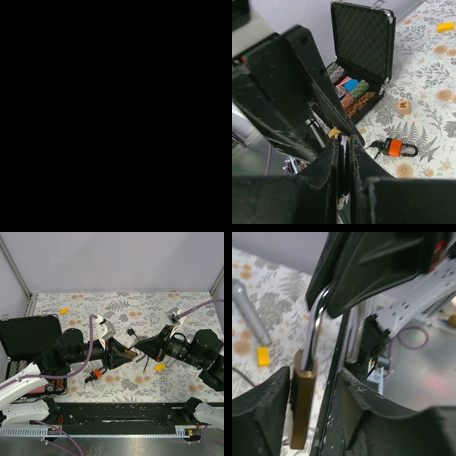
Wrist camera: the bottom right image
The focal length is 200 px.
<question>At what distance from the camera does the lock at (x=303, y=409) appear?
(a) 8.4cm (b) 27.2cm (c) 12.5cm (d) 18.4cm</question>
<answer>(c) 12.5cm</answer>
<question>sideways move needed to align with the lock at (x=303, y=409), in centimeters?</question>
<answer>0.6cm left</answer>
